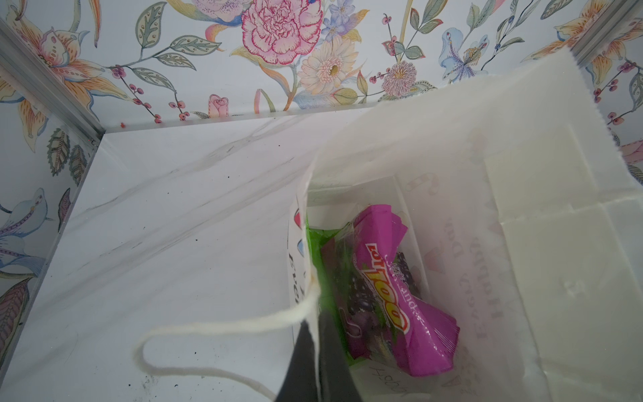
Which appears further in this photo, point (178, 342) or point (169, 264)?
point (169, 264)

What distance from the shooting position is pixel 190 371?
0.946ft

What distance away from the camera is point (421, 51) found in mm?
538

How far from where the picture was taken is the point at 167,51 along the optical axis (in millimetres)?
430

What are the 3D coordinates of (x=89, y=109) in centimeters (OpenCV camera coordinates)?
(-48.9, -17.1, 48.1)

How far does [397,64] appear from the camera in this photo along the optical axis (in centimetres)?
54.9

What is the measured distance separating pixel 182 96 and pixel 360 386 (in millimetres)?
583

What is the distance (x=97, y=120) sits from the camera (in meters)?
0.50

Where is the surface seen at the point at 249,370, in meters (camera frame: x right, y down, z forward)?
(-0.089, 0.211, 0.291)

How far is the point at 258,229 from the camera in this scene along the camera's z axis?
0.39 metres

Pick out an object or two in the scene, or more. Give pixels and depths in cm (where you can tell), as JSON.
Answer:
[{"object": "cord handle", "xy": [223, 327]}, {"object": "magenta packet", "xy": [393, 289], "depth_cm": 19.4}]

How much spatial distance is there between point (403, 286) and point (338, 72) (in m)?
0.48

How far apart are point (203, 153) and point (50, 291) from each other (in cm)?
29.6

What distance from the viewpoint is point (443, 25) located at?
19.73 inches

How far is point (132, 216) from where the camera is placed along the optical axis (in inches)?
15.42

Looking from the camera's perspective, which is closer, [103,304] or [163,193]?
[103,304]

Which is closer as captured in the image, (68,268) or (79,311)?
(79,311)

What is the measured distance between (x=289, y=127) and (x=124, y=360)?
1.484 ft
